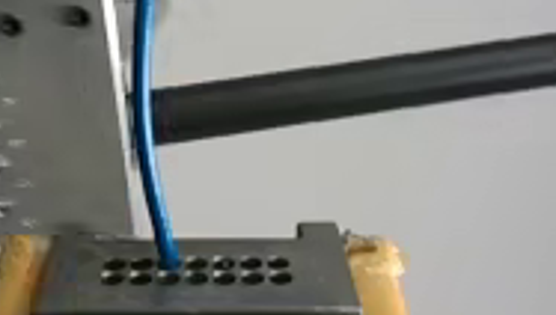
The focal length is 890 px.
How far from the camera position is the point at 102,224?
0.416 meters

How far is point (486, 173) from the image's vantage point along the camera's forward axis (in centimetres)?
50.5

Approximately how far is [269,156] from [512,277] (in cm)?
16.9

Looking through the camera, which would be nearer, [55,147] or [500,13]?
[55,147]

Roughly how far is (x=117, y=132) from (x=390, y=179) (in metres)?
0.160

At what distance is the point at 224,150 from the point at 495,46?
6.13 inches

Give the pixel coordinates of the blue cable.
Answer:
[147, 28]

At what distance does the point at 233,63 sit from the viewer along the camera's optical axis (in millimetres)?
449

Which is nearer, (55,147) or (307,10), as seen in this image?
(55,147)

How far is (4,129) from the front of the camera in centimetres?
39.0

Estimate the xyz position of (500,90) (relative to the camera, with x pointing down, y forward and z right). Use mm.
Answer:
(-35, 486, 117)

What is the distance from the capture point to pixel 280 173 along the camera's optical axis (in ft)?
1.541

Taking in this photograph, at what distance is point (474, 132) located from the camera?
495 millimetres

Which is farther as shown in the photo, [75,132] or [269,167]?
[269,167]

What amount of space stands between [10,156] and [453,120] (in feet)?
0.770

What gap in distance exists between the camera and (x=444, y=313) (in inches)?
20.69

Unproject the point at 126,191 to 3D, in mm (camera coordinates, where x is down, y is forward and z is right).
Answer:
(16, 415, -71)

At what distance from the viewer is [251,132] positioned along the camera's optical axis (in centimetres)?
45.7
